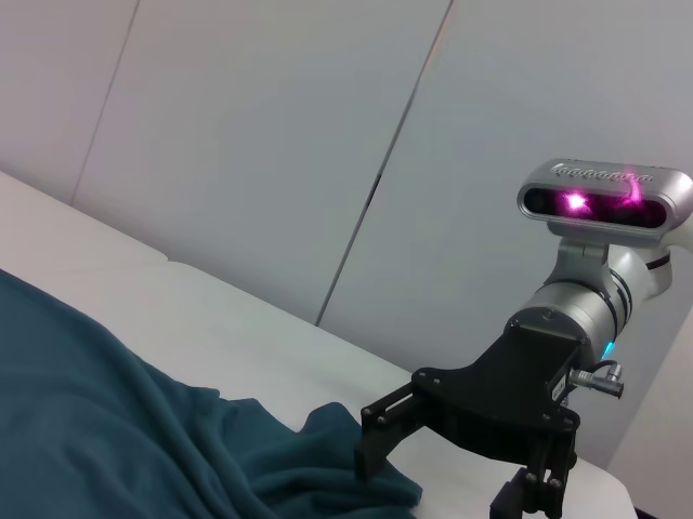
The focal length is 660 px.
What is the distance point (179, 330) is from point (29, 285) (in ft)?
0.443

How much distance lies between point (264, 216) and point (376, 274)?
16.6cm

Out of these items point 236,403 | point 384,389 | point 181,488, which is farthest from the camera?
point 384,389

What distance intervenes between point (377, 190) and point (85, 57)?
444 millimetres

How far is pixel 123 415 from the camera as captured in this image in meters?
0.429

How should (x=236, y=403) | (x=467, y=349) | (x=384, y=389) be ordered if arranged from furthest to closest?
1. (x=467, y=349)
2. (x=384, y=389)
3. (x=236, y=403)

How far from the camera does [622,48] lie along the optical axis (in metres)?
0.744

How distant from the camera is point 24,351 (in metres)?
0.459

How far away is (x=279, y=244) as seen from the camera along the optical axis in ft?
2.820

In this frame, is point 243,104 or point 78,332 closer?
point 78,332

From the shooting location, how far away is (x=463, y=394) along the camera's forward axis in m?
0.353

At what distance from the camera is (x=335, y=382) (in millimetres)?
657

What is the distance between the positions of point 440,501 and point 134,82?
67.4 centimetres

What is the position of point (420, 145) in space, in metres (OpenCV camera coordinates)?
(0.099, -0.146, 0.807)

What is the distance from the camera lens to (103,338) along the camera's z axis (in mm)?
515

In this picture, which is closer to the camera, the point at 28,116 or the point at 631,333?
the point at 631,333

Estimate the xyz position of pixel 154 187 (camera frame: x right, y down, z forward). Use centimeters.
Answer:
(-25.1, -10.4, 89.8)

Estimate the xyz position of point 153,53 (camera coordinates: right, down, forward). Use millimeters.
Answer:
(-247, -281, 882)

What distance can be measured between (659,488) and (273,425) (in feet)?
3.914

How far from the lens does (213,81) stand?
0.866m

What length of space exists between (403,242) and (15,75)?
593mm

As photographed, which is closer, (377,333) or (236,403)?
(236,403)

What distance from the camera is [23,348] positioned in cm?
46.2
